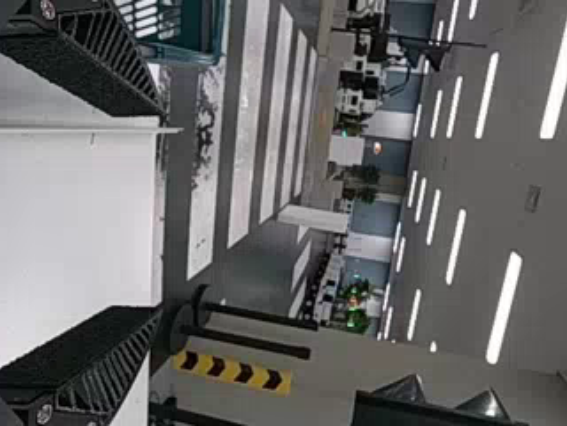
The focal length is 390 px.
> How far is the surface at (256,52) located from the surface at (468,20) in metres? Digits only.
6.61
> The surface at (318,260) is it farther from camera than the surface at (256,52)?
Yes
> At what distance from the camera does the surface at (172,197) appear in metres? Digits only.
2.25
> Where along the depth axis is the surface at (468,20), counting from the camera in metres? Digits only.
7.72
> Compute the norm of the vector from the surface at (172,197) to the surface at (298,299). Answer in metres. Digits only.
6.56
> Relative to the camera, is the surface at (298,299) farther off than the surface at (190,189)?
Yes
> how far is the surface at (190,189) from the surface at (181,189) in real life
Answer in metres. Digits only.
0.12
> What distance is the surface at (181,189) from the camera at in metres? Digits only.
2.33
